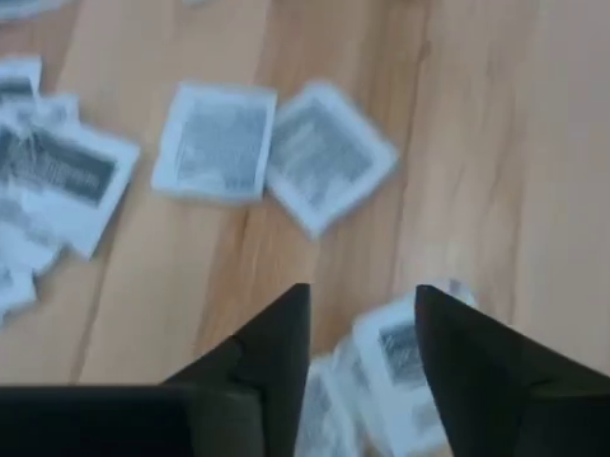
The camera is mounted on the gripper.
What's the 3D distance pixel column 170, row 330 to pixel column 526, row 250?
about 16 cm
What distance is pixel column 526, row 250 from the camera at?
about 18 cm
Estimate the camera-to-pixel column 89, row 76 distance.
about 19 cm
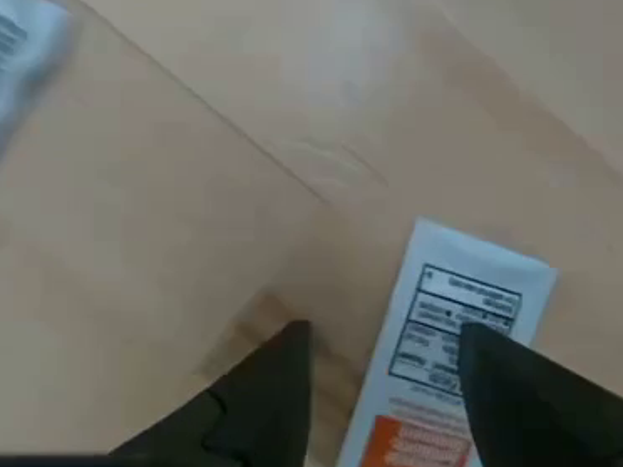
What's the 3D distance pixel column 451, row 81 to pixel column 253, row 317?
about 6 cm
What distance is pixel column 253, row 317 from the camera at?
about 11 cm
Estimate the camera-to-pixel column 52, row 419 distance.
about 11 cm
